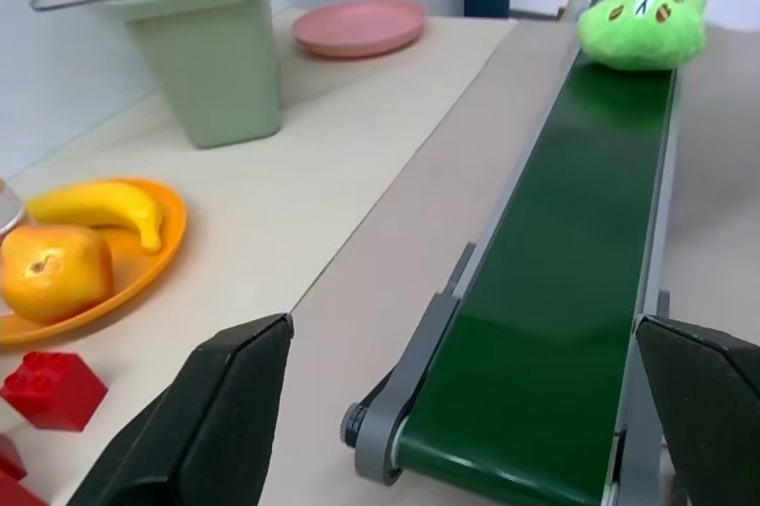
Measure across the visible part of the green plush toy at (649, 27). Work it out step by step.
Physical size ~ 9.6 cm
Edge pixels: (578, 25), (704, 30)
Size in the image = sqrt((704 - 578)**2 + (30 - 25)**2) = 126 px
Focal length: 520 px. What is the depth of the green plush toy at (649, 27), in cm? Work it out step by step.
Distance from the camera = focal length * physical size / size in the image = 520 * 9.6 / 126 = 39.6 cm
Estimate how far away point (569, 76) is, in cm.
42.7
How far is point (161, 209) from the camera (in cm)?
42.4
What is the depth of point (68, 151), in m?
0.56
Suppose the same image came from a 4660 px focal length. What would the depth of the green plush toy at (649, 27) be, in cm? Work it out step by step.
Distance from the camera = focal length * physical size / size in the image = 4660 * 9.6 / 126 = 355.0 cm
